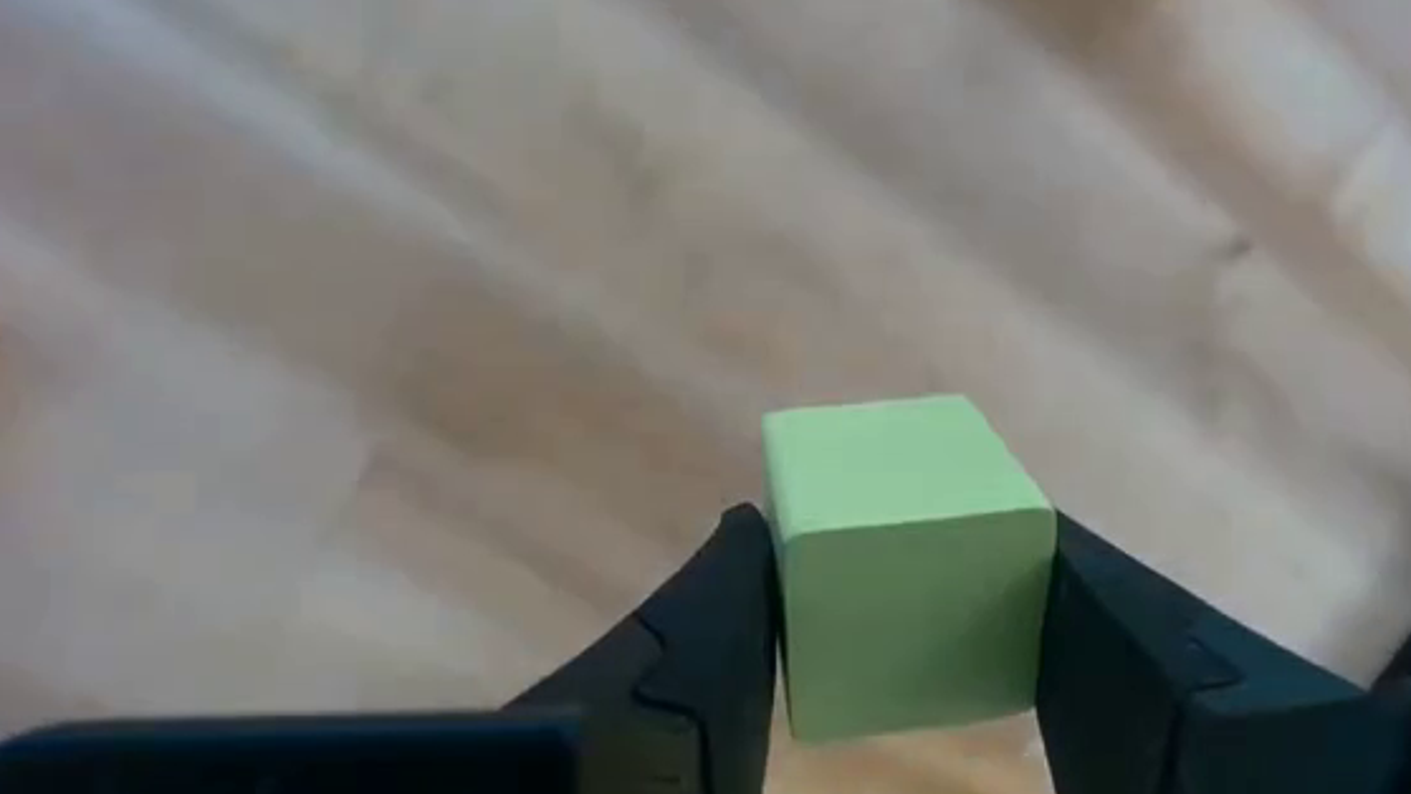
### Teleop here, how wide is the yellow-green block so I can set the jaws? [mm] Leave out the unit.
30

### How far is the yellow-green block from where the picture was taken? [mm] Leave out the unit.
85

